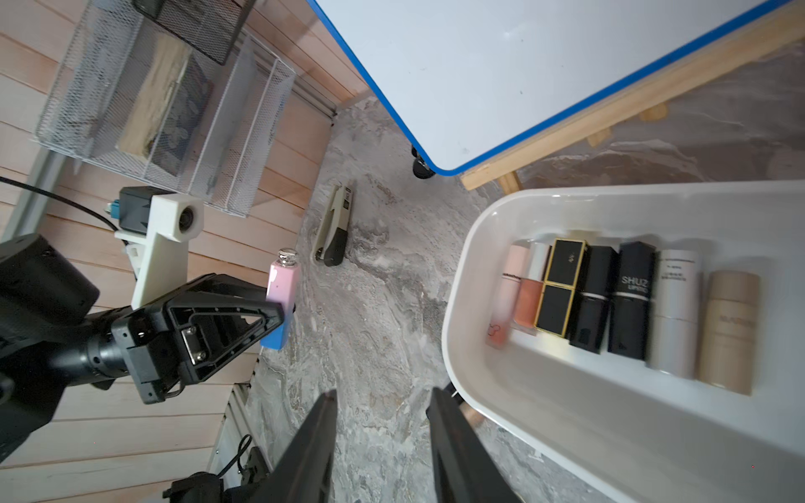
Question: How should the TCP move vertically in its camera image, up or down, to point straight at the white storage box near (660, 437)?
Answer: down

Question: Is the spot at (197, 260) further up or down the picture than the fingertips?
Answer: up

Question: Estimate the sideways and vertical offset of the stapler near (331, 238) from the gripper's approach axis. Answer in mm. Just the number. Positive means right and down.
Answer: (-109, 126)

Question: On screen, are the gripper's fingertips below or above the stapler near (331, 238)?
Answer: below

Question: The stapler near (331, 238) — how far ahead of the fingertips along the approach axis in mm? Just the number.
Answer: 404

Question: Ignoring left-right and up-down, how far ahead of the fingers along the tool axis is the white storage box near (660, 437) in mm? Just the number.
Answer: 51

